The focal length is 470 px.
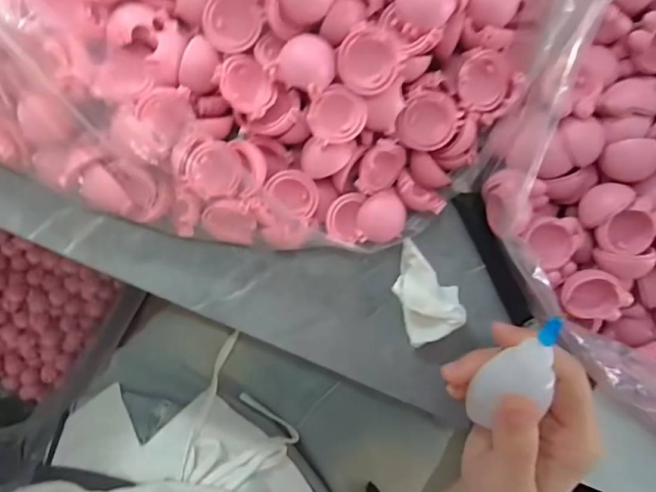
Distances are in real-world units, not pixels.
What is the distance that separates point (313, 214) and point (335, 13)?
10.2cm

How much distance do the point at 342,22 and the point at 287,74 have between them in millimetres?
37

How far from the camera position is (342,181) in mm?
260

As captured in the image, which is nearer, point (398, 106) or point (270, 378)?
point (398, 106)

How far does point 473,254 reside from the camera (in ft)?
0.953

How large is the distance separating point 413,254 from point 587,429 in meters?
0.122

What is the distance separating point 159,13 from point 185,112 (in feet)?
0.163

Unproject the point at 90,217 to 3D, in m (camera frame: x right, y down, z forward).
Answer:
(-0.138, -0.017, 0.273)

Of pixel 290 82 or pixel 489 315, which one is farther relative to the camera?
pixel 489 315

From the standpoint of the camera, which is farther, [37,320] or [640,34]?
[37,320]

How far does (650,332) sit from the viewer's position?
28.5cm

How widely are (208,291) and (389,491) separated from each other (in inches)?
11.68

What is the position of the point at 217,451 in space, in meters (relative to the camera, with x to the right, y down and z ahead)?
(-0.092, 0.170, 0.389)

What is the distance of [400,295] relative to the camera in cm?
27.7

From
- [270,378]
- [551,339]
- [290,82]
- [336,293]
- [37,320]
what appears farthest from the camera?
[37,320]

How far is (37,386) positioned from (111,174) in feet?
2.566

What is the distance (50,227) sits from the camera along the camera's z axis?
0.886 feet

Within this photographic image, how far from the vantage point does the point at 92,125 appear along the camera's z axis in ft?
0.772

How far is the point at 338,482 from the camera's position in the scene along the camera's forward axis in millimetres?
439

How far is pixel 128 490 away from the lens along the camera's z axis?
13.97 inches

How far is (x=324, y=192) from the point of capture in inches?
10.47

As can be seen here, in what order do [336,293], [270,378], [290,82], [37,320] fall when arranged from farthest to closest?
[37,320], [270,378], [336,293], [290,82]

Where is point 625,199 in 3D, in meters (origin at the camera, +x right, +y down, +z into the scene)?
(0.153, -0.024, 0.241)
